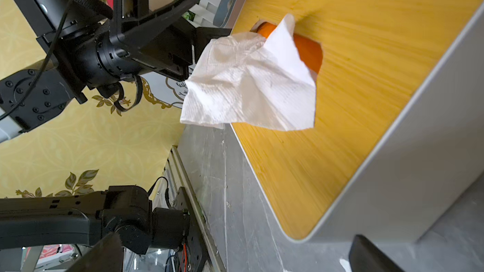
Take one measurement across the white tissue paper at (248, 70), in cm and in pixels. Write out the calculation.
Real span ≈ 6.8 cm
Opposite edges: (194, 68), (311, 73)
Span in the image = sqrt((311 - 194)^2 + (73 - 68)^2) = 117 px
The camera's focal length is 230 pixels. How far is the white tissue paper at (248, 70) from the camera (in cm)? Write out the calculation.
Depth = focal length * real span / span in the image = 230 * 6.8 / 117 = 13.4 cm
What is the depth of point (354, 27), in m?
0.113
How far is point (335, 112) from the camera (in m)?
0.109
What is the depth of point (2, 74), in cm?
52.7
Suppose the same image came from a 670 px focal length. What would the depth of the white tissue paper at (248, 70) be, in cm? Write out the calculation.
Depth = focal length * real span / span in the image = 670 * 6.8 / 117 = 38.9 cm
